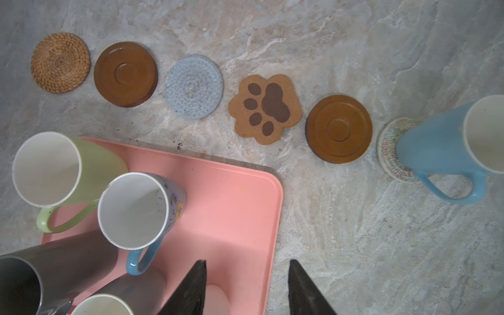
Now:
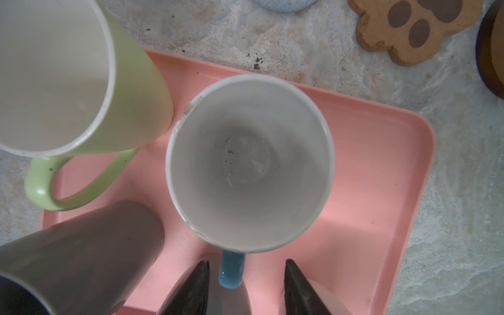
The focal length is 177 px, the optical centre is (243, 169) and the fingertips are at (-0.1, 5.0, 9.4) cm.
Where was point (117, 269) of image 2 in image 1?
[78, 268]
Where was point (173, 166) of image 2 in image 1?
[102, 211]
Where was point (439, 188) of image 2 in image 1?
[297, 218]
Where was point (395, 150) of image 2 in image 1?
[264, 194]
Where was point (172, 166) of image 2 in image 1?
[101, 211]
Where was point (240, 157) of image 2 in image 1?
[164, 201]
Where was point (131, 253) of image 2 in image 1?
[89, 260]
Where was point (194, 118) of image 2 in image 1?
[114, 189]
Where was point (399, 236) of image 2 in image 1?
[271, 252]
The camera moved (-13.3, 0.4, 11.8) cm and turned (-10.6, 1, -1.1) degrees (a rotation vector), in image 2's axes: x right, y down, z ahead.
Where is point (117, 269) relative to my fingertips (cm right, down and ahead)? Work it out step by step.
In image 1: (78, 268)
Lens distortion: small, but non-square pixels can throw off triangulation
Depth ≈ 12.8 cm
Right of the camera ≈ -9.1 cm
Down from the camera ≈ 6.8 cm
From the fingertips = (right, down, depth) - fingertips = (-9.1, 6.8, 12.8) - (-0.1, 5.0, 9.4) = (-9.0, 1.8, 3.4) cm
Would the fingertips close on that exact spot? no
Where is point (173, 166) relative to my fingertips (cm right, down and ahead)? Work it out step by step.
In image 1: (102, 211)
Lens distortion: small
Corrected for the turn = (102, 211) rotated by (10.6, -1, 1.1) degrees = (100, 175)
Parallax in x = 100 - 173 = -73 px
Pixels from centre = 100 - 243 = -143 px
Depth = (focal length * move right - pixels from centre * move ahead) / parallax = (177 * (-13.3) - (-143) * 11.8) / (-73) = (-2354.1 - (-1687.4)) / (-73) = -666.7 / (-73) = 9.1 cm
Right of the camera = (x - centre x) * depth / focal length = (173 - 243) * 9.1 / 177 = -3.6 cm
Down from the camera = (y - centre y) * depth / focal length = (166 - 169) * 9.1 / 177 = -0.2 cm
From the fingertips = (right, down, depth) - fingertips = (-3.6, -0.2, 9.1) - (-0.1, 5.0, 9.4) = (-3.5, -5.2, -0.3) cm
Would the fingertips close on that exact spot? no
